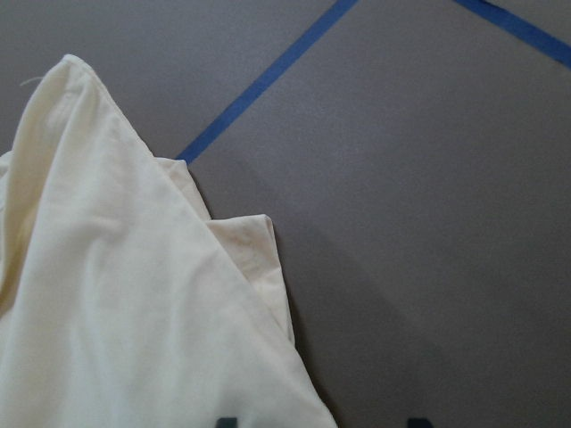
Prompt: In this picture, how far from the camera is the surface at (367,165) (cm)? Number only.
Response: 21

Prompt: Measure how far the surface at (161,163) and the surface at (516,30) are from each other. (Unit: cm) Number only.
Response: 20

Prompt: Give the 3D distance separating the surface at (367,165) and the surface at (154,330). (Unit: cm) Number only.
Response: 13

Prompt: The surface at (260,296) is how far from the surface at (409,112) (cm)? Number only.
Response: 12

Prompt: Quick one: depth of the surface at (154,330) (cm)? Number only.
Response: 20

Prompt: The surface at (161,163) — depth (cm)? Number only.
Response: 23

Prompt: Please report the distance between the lens and the surface at (409,112). (Unit: cm) Number only.
Response: 21

